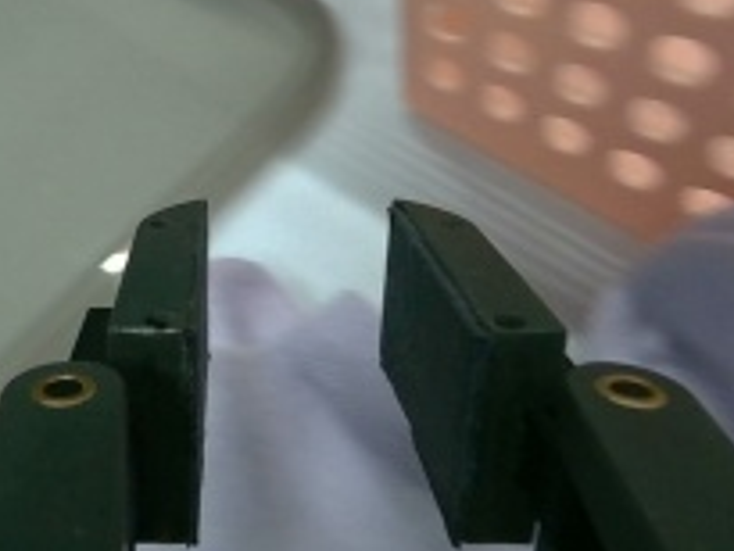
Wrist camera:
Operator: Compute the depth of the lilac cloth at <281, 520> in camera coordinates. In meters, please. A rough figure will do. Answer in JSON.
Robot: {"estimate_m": 0.15}
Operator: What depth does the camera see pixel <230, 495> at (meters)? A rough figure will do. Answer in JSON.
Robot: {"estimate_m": 0.15}
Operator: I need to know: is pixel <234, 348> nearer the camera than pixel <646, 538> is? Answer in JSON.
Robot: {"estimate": false}
